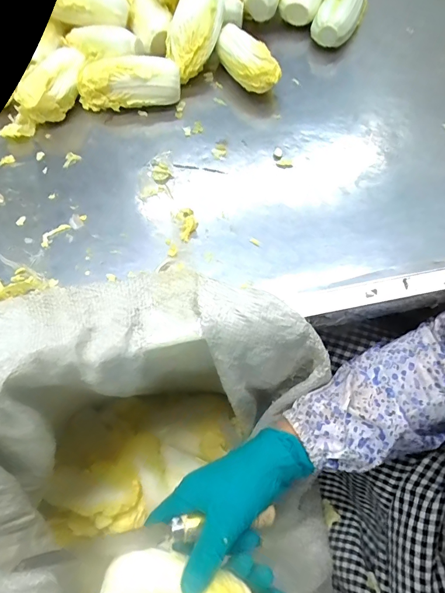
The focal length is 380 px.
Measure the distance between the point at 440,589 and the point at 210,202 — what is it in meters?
0.42

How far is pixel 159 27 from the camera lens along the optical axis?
45.6cm

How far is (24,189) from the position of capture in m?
0.41

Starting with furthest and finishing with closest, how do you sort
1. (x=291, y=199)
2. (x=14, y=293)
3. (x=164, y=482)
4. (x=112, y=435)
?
(x=112, y=435)
(x=164, y=482)
(x=291, y=199)
(x=14, y=293)

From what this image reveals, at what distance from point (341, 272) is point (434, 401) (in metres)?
0.14

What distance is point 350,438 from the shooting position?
33.8 centimetres

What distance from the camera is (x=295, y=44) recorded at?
51.5 cm

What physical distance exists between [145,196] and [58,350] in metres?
0.19

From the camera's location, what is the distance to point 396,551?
1.220ft

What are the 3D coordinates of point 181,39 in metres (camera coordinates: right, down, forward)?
(-0.048, -0.297, 0.439)

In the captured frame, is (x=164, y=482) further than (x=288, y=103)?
Yes

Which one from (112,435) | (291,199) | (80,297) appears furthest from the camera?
(112,435)

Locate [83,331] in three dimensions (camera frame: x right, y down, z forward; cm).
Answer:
(-11.0, 2.8, 29.9)

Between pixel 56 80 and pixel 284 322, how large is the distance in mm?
372

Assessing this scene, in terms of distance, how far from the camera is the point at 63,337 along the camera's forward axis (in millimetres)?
290

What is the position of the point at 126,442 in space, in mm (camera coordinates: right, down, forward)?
(-147, 223, 580)

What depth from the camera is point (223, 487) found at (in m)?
0.32

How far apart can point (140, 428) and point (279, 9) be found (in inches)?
24.89

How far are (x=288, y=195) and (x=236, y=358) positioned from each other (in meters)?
0.18

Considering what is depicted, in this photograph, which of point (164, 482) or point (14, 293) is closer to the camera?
point (14, 293)

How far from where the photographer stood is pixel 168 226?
0.38 meters

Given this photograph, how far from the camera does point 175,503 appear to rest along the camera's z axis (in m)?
0.33

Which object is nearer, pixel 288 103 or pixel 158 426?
pixel 288 103
